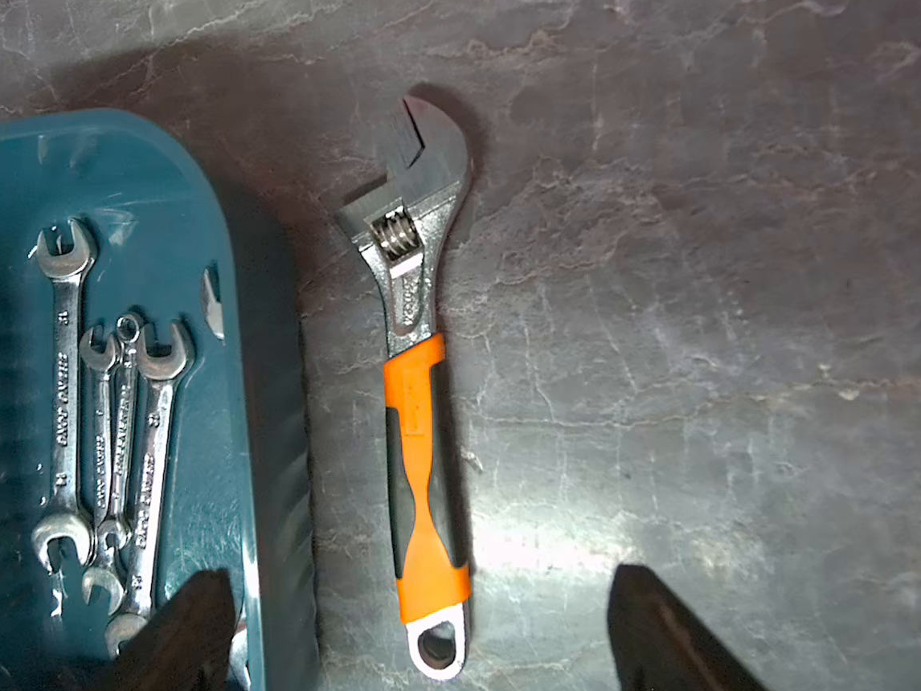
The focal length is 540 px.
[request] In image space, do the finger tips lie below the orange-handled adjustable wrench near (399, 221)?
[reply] Yes.
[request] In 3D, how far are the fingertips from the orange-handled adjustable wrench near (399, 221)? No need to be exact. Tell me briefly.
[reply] The distance separating the orange-handled adjustable wrench near (399, 221) from the fingertips is 13 centimetres.
